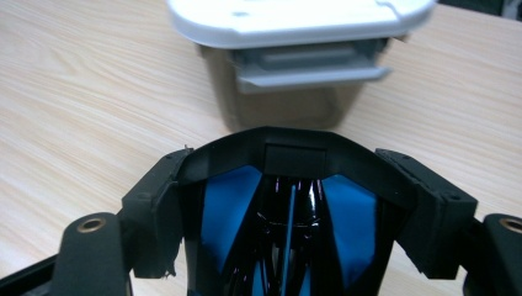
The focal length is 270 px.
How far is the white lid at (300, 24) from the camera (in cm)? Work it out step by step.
Physical span ≈ 13.9 cm
Endpoints: (175, 24), (419, 24)
Span in pixels = 419 - 175 = 244 px
Distance = focal length * physical span / span in pixels = 270 * 13.9 / 244 = 15.4 cm
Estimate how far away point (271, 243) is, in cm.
7.4
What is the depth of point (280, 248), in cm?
7.4
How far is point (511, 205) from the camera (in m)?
0.22
